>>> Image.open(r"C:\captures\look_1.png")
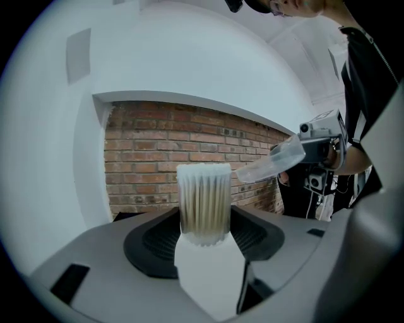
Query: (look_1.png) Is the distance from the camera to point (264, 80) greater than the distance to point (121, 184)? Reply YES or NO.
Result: YES
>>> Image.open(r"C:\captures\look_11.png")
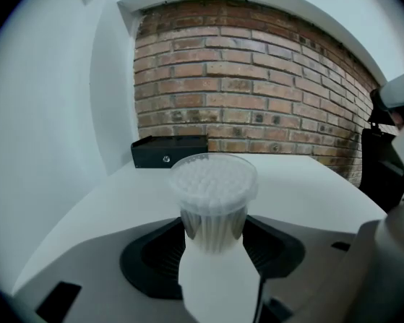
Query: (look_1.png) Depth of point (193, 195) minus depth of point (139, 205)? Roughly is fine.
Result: Around -36cm, I think.
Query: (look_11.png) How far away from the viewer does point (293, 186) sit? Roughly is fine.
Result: I'd estimate 22cm.
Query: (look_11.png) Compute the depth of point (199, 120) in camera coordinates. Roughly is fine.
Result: That's 40cm.
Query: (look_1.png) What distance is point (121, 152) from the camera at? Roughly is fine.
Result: Approximately 40cm.
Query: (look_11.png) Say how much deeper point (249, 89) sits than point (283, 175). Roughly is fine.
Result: Looks like 7cm.
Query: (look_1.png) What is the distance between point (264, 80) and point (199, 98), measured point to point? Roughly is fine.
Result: I'd say 66cm.
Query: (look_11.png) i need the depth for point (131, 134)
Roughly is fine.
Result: It's roughly 41cm from the lens.
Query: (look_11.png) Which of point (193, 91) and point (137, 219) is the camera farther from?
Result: My answer is point (193, 91).
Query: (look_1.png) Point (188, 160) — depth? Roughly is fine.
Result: It's about 53cm away.
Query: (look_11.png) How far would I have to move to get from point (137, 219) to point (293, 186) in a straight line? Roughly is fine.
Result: Approximately 35cm.
